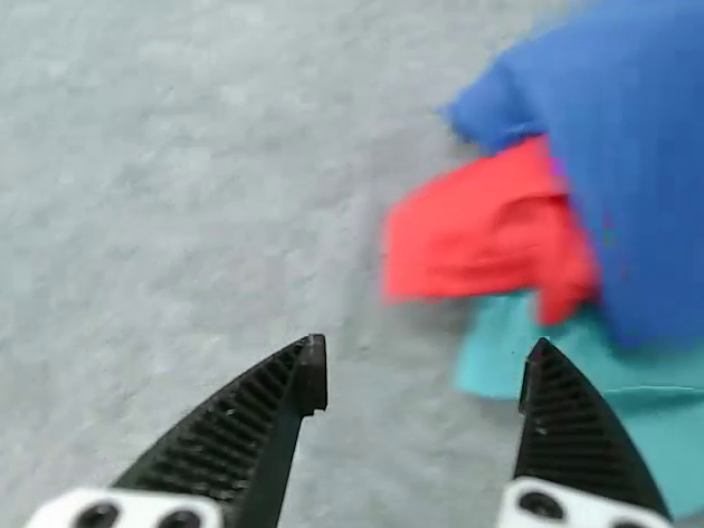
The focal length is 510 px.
**Question:** what is distance of the spot at (569,430) to the camera
**Answer:** 9.5 centimetres.

**Question:** what is distance of the red shirt near (487,237) to the camera
**Answer:** 20.0 centimetres.

**Question:** what is distance of the spot at (477,31) to the camera
**Answer:** 26.5 centimetres.

**Question:** what is distance of the spot at (336,26) to the camera
**Answer:** 27.1 centimetres.

**Question:** what is distance of the spot at (422,18) to the camera
**Answer:** 26.8 centimetres.

**Question:** what is distance of the spot at (160,338) to the camera
**Answer:** 25.0 centimetres.

**Question:** What depth would a depth sensor at the camera report for the spot at (310,390)?
**Answer:** 12.0 centimetres.

